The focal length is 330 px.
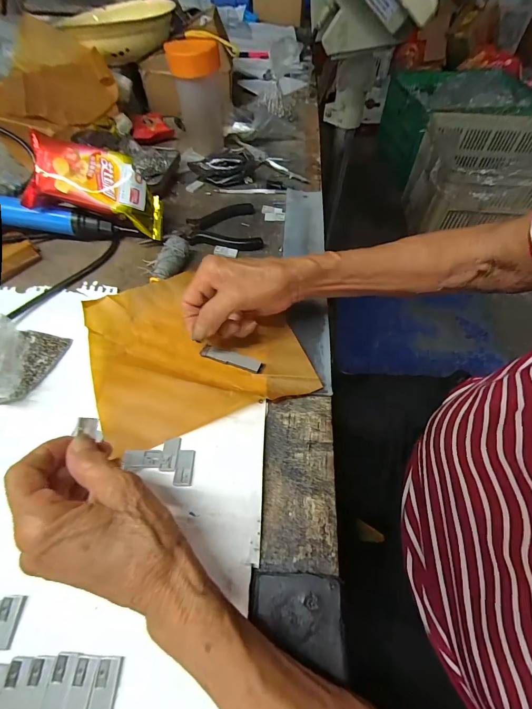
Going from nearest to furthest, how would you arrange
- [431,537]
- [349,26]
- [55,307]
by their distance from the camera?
[431,537]
[55,307]
[349,26]

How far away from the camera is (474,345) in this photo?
1.043m

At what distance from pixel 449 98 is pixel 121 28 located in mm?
2004

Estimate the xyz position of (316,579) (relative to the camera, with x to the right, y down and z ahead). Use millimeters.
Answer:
(34, 153, 226)

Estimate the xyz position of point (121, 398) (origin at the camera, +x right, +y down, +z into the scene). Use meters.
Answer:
(-0.129, 0.039, 0.296)

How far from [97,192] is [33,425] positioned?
268 millimetres

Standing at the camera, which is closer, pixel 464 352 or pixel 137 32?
pixel 137 32

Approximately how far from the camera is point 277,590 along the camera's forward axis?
221mm

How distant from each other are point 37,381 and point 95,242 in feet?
0.703

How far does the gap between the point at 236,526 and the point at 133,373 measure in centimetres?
16.5

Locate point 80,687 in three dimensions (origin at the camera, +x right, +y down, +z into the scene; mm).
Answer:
(-110, 197, 197)

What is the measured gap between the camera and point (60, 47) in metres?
0.575

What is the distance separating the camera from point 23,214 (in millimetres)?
418

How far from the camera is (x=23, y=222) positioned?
422mm

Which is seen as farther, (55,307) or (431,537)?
(55,307)

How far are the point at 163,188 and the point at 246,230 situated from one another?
0.163 metres

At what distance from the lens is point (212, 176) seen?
52.0 cm

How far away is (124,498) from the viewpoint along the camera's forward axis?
176 millimetres

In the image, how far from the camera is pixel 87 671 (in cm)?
20.1

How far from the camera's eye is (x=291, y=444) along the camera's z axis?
0.939 ft

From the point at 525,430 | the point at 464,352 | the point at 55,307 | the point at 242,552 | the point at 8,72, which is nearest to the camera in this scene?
the point at 525,430

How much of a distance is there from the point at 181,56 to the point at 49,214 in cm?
29.6
